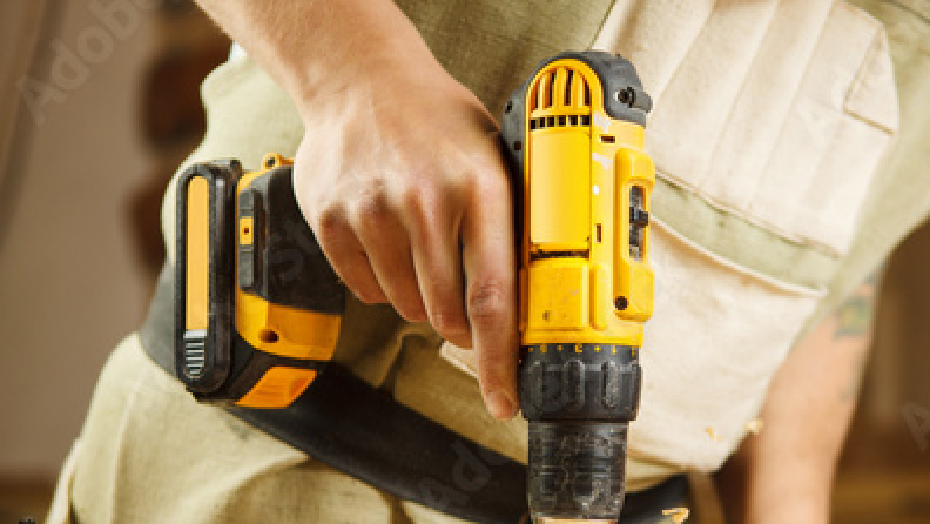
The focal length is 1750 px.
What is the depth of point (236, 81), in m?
0.83
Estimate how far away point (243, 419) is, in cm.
80.0
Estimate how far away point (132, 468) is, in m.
0.82
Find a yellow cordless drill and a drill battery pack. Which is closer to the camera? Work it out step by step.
Yellow cordless drill: pixel (560, 297), depth ~ 65.9 cm
Drill battery pack: pixel (250, 287), depth ~ 73.7 cm
Depths: 65.9 < 73.7
Answer: yellow cordless drill
